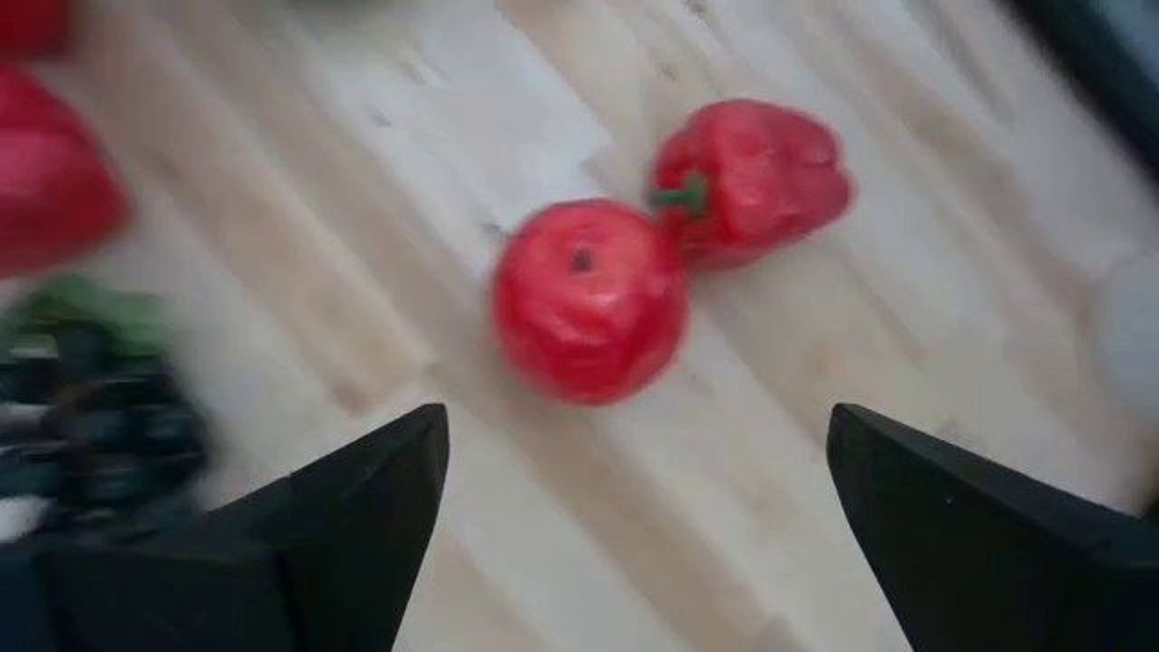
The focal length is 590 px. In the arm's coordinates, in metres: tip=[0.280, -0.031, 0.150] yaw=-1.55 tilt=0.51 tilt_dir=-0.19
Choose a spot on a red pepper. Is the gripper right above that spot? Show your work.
Red pepper: pixel (750, 182)
Going straight down, the gripper lands at: (566, 418)
Offset right in the image ≈ 0.065 m
Offset up in the image ≈ 0.090 m
Image right, in the arm's axes = (cos(yaw), sin(yaw)) = (cos(-1.55), sin(-1.55)) = (0.021, -1.000)
Image up, in the arm's axes = (-sin(yaw), cos(yaw)) = (1.000, 0.021)
Move = offset right * image right + offset up * image up = 0.065 * (0.021, -1.000) + 0.090 * (1.000, 0.021) = (0.091, -0.063) m
Target = tip + move = (0.280, -0.031) + (0.091, -0.063) = (0.371, -0.094) m
Distance to move = sqrt(0.091^2 + (-0.063)^2) = 0.111 m
Lined up (within 0.02 m)? 0.111 >= 0.02, so no
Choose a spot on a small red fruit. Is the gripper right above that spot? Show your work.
Small red fruit: pixel (589, 283)
Going straight down, the gripper lands at: (566, 418)
Offset right in the image ≈ 0.001 m
Offset up in the image ≈ 0.046 m
Image right, in the arm's axes = (cos(yaw), sin(yaw)) = (cos(-1.55), sin(-1.55)) = (0.021, -1.000)
Image up, in the arm's axes = (-sin(yaw), cos(yaw)) = (1.000, 0.021)
Move = offset right * image right + offset up * image up = 0.001 * (0.021, -1.000) + 0.046 * (1.000, 0.021) = (0.046, 0.000) m
Target = tip + move = (0.280, -0.031) + (0.046, 0.000) = (0.326, -0.031) m
Distance to move = sqrt(0.046^2 + 0.000^2) = 0.046 m
Lined up (within 0.02 m)? 0.046 >= 0.02, so no
